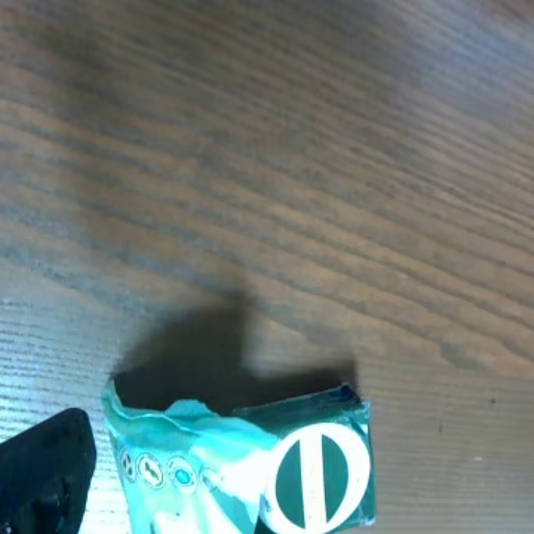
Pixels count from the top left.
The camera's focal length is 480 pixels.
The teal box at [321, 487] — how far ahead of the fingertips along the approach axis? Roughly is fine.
8 centimeters
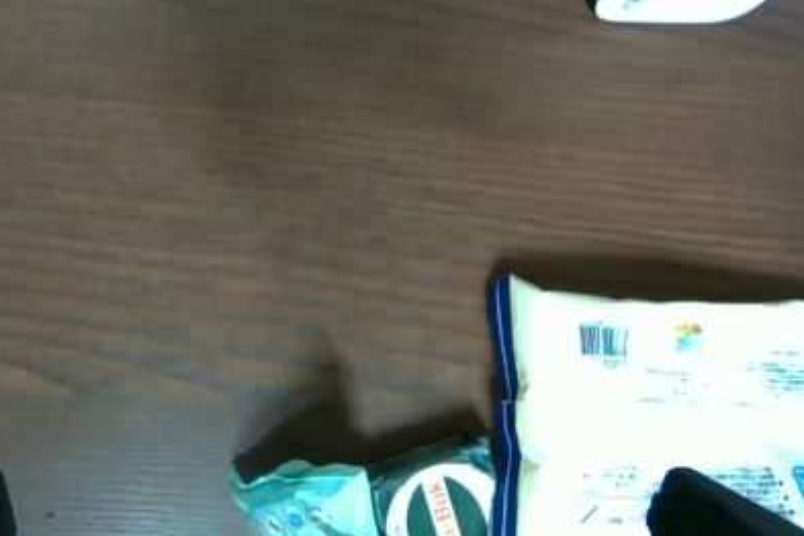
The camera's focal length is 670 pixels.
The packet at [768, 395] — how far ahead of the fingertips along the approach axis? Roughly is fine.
18 centimeters
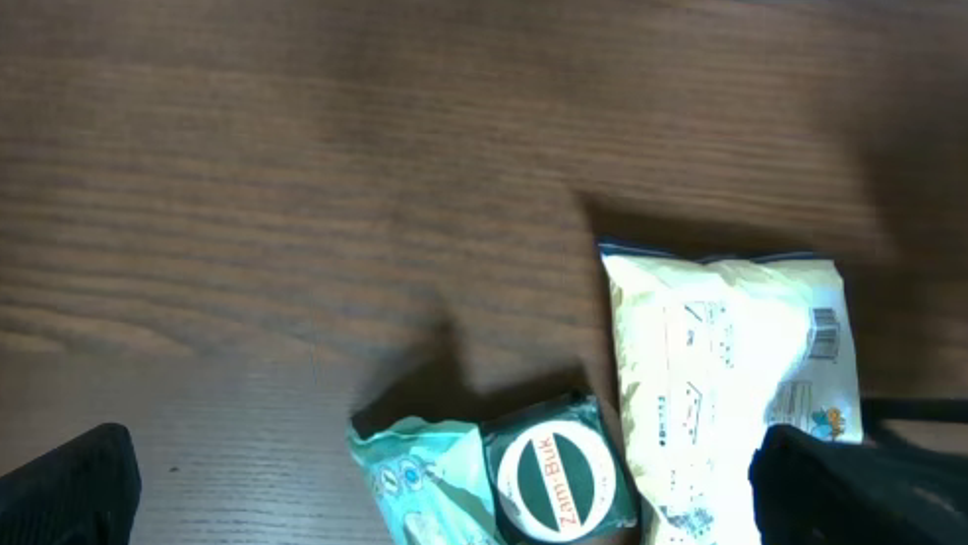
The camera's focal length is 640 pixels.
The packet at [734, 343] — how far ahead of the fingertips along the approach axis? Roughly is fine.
16 centimeters
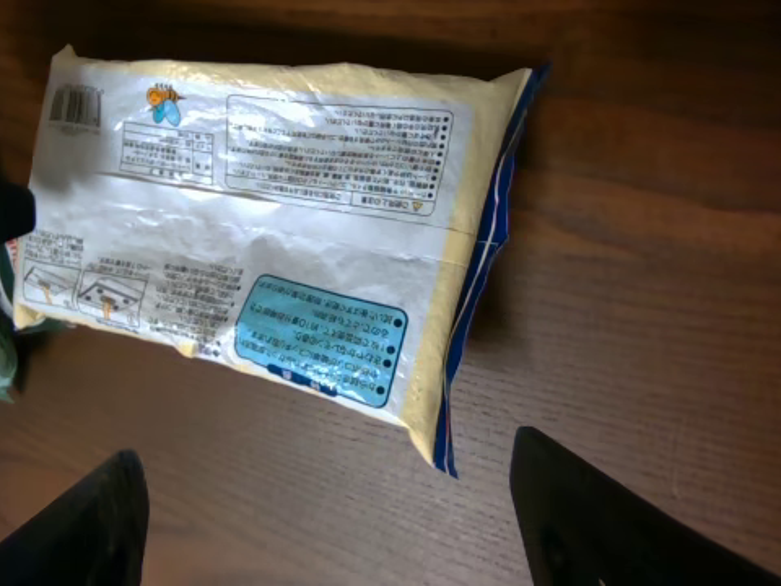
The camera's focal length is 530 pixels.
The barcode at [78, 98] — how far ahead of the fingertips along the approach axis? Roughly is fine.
14 centimeters
